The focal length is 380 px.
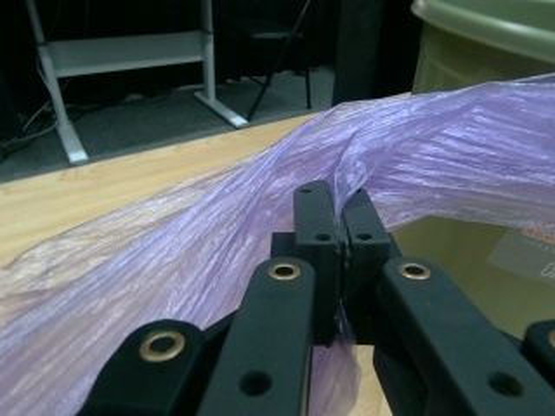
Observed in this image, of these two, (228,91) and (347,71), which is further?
(228,91)

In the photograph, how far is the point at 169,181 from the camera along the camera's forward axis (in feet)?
1.30

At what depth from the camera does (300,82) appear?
2.56 m

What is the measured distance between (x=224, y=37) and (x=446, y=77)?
2.17 m

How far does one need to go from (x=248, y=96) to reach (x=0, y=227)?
2.08 meters

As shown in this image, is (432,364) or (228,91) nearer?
(432,364)

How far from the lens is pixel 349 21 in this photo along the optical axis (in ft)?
4.66

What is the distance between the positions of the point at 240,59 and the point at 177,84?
0.40 m

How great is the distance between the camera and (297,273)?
0.07 metres

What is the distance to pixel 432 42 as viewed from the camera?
208mm

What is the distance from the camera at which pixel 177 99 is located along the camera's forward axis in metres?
2.17

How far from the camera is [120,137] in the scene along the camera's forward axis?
5.820 ft

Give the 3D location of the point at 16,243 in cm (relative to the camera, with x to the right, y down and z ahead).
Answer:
(-20.9, 2.9, 31.2)

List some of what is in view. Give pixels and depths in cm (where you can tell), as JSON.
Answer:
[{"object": "purple bag", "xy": [470, 165]}, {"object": "bin", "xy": [540, 52], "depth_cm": 15.2}]

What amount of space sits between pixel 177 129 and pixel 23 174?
677 millimetres

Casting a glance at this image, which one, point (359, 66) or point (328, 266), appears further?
point (359, 66)

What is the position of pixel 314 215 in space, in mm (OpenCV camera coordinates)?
(9, 2, 90)

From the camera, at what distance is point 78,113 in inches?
75.72
